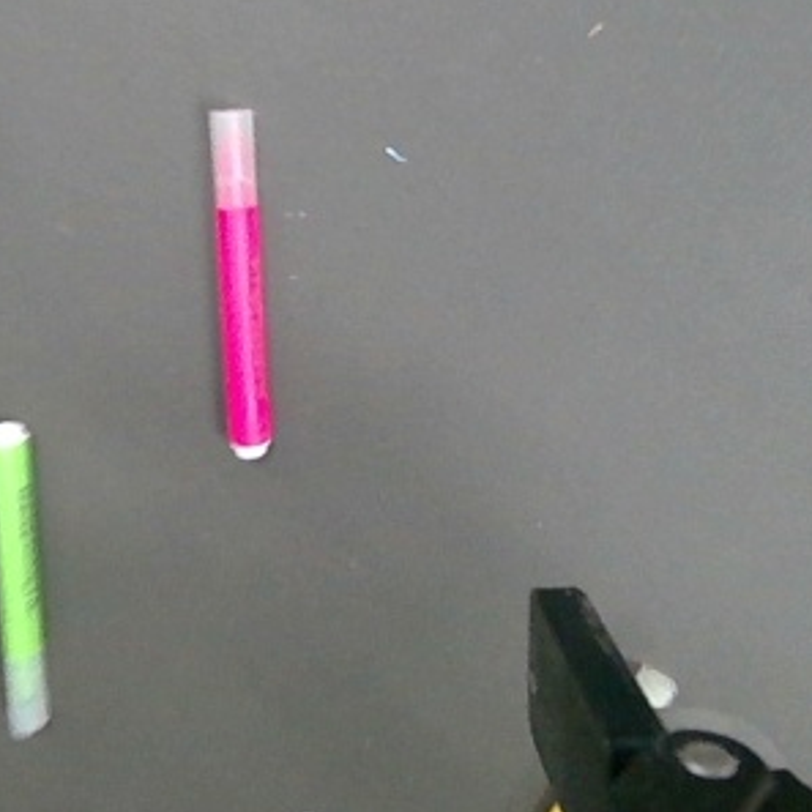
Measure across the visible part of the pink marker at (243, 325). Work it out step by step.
True span ≈ 13.2 cm
Endpoints: (231, 111), (251, 457)
Apparent span = √((251 - 231)² + (457 - 111)²) = 347 px
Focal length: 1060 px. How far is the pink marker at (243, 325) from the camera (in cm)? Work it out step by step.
Depth = focal length · true span / apparent span = 1060 · 13.2 / 347 = 40.3 cm
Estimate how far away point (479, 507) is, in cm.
41.4
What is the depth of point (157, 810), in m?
0.45
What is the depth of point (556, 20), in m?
0.38
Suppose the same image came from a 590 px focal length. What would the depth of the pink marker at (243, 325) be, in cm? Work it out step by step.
Depth = focal length · true span / apparent span = 590 · 13.2 / 347 = 22.4 cm
